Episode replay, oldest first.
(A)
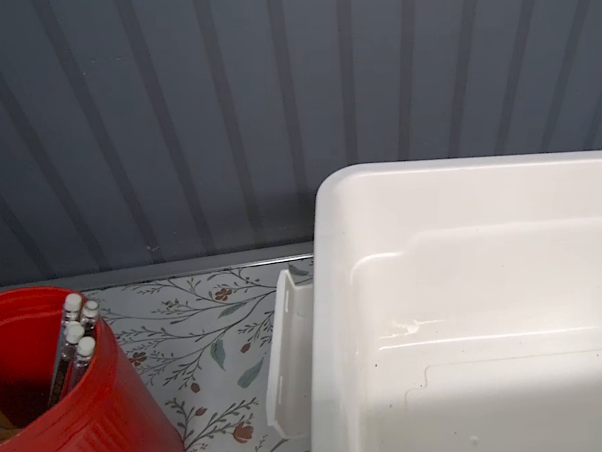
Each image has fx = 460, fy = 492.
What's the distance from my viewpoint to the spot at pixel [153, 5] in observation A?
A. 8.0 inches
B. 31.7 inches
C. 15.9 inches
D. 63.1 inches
C.

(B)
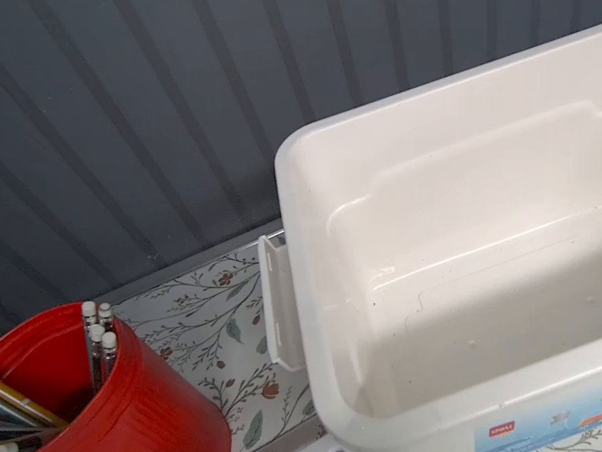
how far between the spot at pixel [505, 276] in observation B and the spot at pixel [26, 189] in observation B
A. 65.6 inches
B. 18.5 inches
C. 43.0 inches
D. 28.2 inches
B.

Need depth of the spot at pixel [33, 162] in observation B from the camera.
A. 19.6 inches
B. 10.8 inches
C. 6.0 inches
A.

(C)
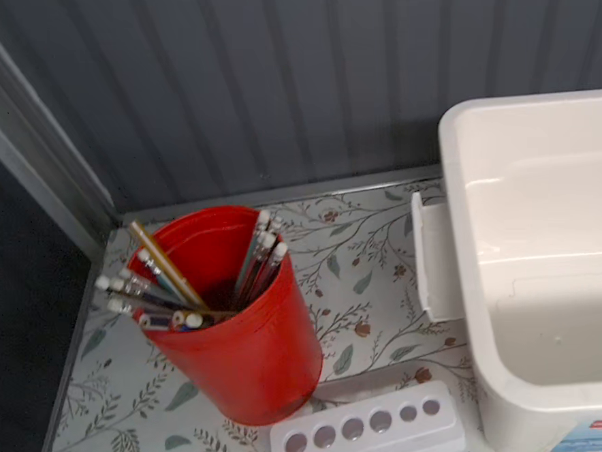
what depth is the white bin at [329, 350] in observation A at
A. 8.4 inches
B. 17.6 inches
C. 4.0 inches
A.

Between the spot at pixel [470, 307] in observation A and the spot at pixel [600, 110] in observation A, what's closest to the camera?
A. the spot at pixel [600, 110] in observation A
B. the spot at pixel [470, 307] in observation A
B.

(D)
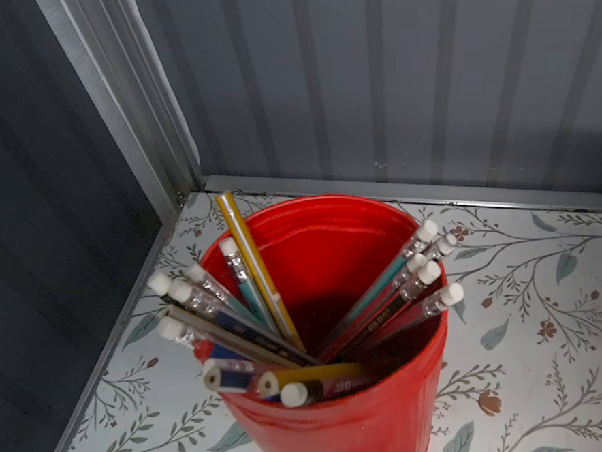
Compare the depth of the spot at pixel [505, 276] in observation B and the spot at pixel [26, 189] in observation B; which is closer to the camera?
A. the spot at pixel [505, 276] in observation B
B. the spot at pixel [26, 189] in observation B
A.

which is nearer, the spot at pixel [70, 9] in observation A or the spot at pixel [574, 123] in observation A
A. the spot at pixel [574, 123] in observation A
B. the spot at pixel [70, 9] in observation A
B.

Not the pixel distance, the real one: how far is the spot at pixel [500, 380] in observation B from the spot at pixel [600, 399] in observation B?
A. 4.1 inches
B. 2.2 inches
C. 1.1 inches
A.

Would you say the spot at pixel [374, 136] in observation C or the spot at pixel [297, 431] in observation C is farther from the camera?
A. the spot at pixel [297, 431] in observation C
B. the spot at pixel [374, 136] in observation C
B.

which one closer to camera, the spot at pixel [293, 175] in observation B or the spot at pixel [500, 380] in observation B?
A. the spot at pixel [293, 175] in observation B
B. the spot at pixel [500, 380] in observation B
B.

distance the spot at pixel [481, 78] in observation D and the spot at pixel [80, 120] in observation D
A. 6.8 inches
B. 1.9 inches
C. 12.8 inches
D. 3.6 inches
C.

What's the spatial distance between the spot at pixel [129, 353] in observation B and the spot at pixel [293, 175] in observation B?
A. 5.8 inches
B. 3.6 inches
A.

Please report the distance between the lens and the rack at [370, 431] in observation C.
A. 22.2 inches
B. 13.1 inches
B.

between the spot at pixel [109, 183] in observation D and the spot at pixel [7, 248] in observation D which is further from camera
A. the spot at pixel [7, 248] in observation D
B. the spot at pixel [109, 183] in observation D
B.

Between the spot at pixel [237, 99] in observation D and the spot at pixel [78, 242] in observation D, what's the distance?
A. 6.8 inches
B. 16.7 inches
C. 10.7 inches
A.

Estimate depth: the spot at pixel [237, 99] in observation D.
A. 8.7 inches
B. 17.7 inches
B.

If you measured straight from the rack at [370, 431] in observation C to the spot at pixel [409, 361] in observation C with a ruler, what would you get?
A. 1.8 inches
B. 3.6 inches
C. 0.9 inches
B.

